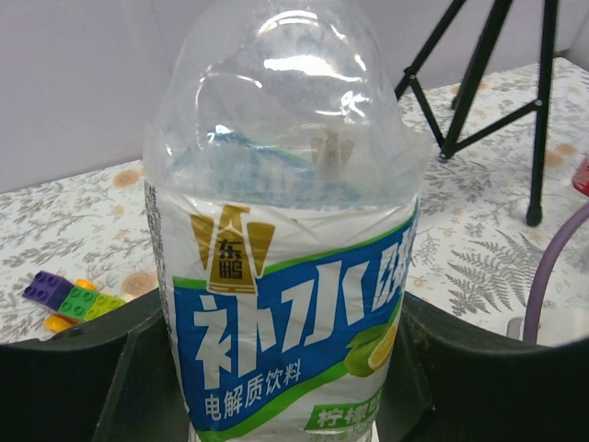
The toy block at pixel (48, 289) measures 3.7 cm across.
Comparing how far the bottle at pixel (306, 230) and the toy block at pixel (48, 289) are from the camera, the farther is the toy block.
